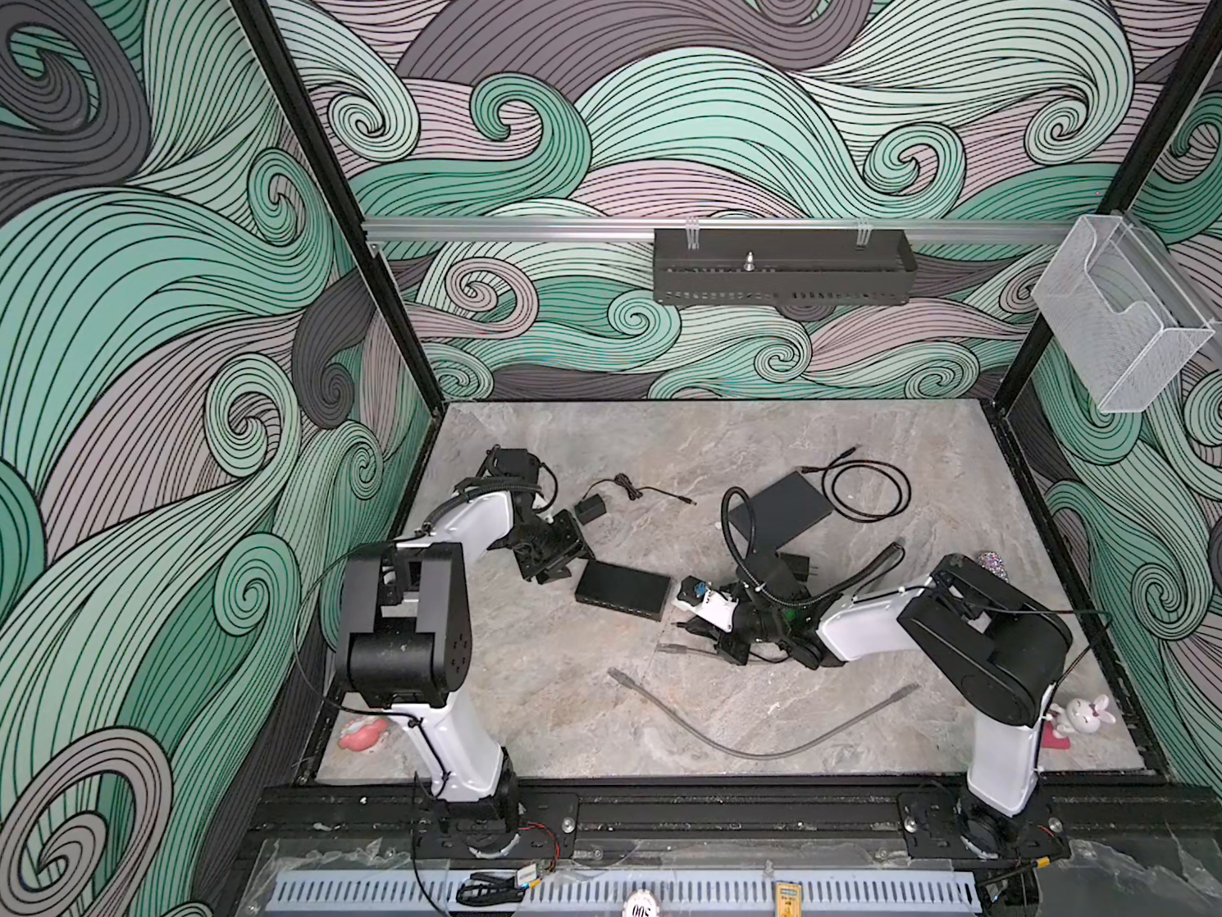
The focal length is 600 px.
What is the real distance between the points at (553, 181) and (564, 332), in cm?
30.7
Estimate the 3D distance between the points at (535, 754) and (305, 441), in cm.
55.8
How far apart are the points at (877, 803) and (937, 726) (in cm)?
13.7
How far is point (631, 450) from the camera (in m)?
1.17
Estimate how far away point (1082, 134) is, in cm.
88.9
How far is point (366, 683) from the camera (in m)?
0.49
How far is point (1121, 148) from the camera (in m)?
0.90
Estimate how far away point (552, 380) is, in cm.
125.3
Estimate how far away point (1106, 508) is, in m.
0.99
